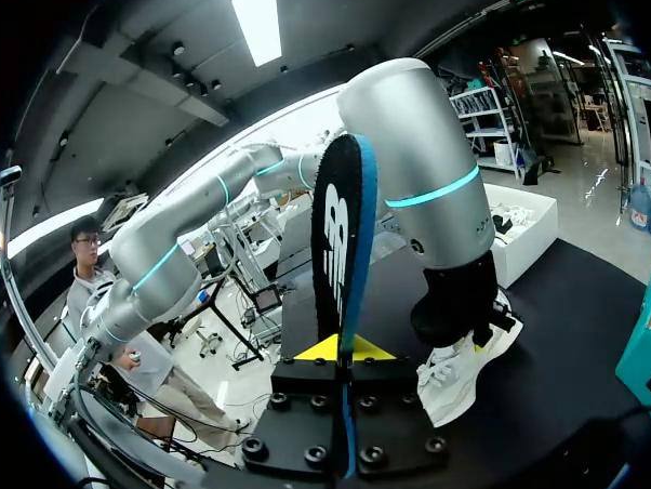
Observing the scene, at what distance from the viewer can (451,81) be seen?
252.7cm

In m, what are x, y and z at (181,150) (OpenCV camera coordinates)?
(-3.228, -2.064, 3.974)

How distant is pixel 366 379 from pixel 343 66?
5.35m

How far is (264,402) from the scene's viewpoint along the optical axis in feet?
4.75

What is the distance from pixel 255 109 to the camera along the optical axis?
156.13 inches

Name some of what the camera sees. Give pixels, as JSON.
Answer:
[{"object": "insole", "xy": [335, 235]}]

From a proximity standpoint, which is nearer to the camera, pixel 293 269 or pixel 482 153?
pixel 293 269

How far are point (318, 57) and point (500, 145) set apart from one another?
152.48 inches

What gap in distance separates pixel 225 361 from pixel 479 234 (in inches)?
105.47

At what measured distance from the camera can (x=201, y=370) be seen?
2163 millimetres

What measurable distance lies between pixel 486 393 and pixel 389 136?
462 millimetres

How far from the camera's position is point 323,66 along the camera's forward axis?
3.73m

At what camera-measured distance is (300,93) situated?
3.94 m

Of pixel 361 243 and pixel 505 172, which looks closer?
pixel 361 243

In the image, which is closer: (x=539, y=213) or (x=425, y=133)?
(x=425, y=133)

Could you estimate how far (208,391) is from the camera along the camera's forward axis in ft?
5.89

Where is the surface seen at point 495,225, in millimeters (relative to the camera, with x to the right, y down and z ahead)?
(568, -70, 605)

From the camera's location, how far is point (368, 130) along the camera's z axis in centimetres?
16.2
